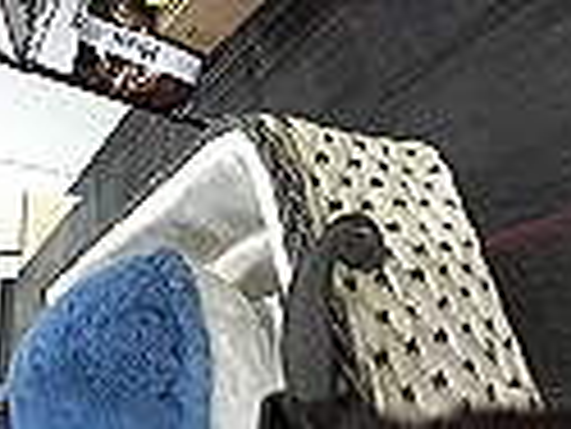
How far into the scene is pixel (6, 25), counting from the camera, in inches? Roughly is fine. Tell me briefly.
About 28in.
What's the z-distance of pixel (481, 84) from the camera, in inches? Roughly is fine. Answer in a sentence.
It's 29in away.
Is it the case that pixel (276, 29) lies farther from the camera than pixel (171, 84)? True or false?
true
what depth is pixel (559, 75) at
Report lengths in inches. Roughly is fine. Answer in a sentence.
It's about 26in away.
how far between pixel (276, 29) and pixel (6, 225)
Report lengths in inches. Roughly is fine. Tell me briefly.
Somewhere around 108in.
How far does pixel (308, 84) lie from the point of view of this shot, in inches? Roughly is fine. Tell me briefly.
Looks like 40in.
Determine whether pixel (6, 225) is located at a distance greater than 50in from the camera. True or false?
true
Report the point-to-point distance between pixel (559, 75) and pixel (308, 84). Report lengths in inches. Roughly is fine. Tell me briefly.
Approximately 21in.
